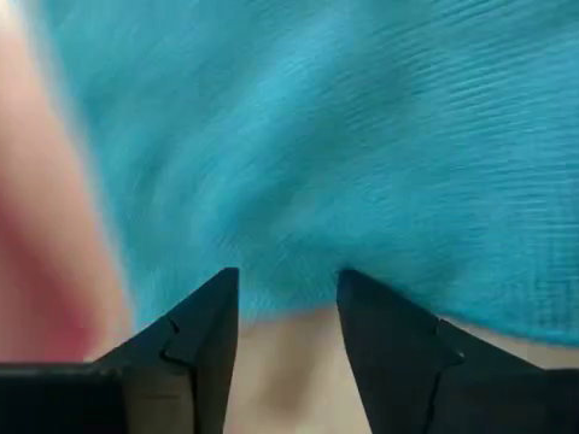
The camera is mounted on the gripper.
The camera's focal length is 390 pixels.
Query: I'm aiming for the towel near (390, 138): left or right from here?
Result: Right, no doubt.
